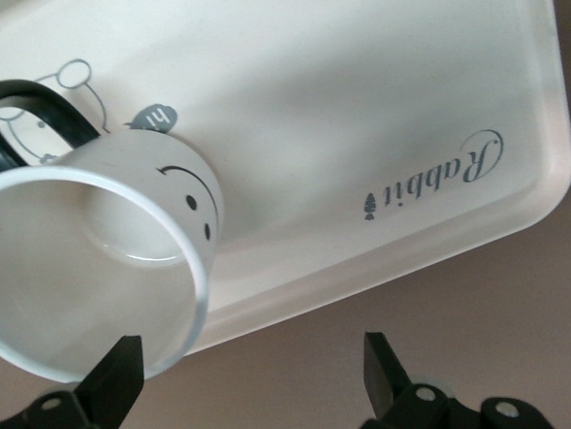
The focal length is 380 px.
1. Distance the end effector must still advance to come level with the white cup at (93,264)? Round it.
4 centimetres
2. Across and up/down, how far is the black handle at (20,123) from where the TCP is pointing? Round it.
left: 13 centimetres, up: 10 centimetres
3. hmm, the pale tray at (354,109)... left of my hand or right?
right
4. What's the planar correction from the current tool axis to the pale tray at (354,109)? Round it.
right: 5 centimetres, up: 11 centimetres
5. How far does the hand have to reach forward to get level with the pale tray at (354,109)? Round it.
5 centimetres
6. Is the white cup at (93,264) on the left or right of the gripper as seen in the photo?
left
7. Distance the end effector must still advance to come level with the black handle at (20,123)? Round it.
4 centimetres
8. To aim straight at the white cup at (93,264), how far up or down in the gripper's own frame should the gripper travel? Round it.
up: 2 centimetres
